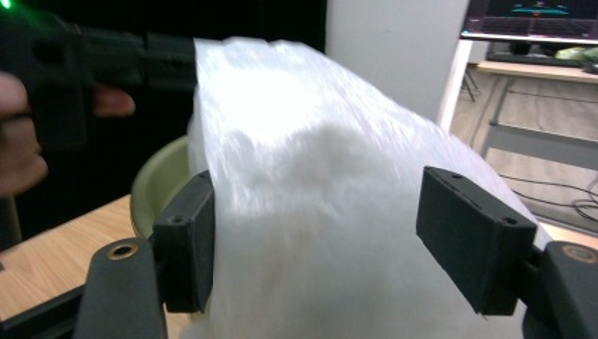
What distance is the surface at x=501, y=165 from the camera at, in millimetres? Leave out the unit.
2094
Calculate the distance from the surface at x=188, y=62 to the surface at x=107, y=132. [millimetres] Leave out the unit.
1189
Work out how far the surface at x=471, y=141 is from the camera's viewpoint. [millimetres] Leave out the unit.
2428
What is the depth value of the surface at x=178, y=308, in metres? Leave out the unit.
0.074
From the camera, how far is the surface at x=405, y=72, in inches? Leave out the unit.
67.8
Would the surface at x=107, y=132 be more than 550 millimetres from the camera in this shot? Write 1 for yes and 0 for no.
1
